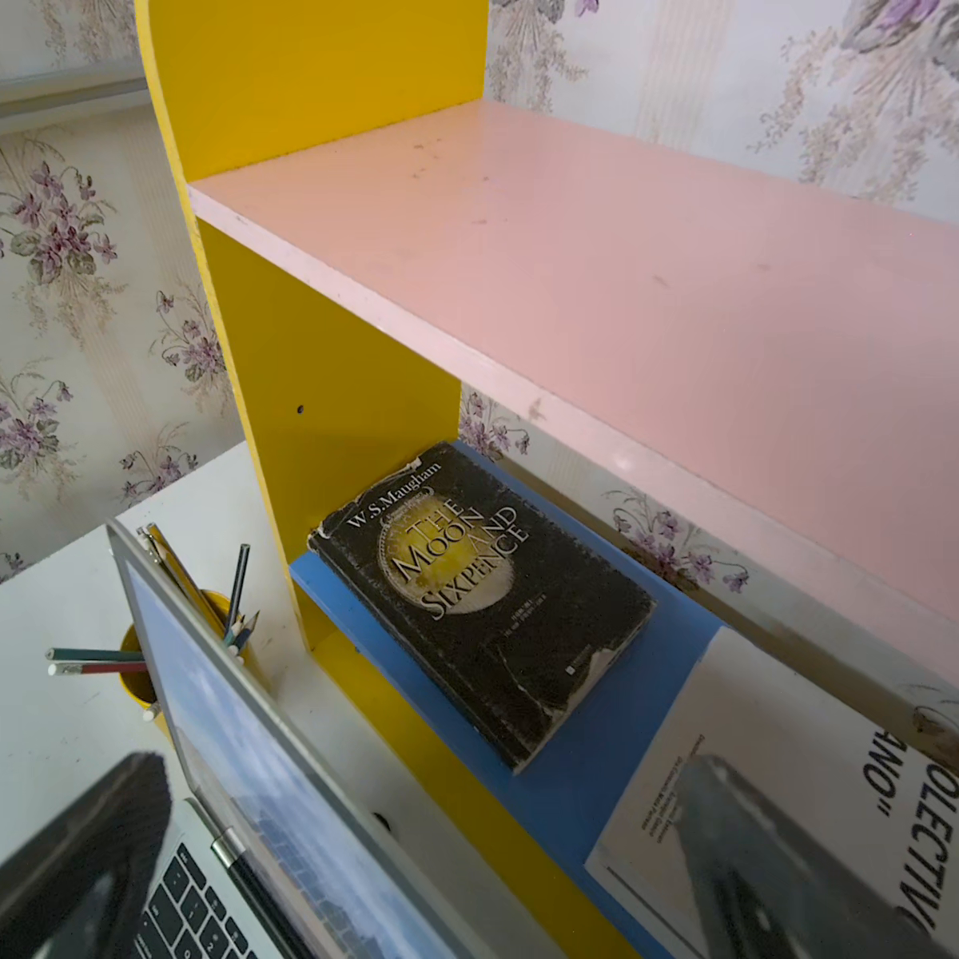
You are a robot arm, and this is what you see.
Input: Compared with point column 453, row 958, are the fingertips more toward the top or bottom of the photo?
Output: top
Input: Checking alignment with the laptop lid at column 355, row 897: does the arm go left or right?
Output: left
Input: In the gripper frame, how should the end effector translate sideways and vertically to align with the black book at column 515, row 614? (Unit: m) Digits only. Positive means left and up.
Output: (-0.072, -0.160)
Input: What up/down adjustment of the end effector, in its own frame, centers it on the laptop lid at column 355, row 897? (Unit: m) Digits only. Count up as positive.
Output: -0.084
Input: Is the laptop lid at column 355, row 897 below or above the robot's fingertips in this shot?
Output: below
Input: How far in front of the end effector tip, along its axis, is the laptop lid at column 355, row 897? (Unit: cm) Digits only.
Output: 2.6
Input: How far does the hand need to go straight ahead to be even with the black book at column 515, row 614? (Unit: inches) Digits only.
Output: 9.2
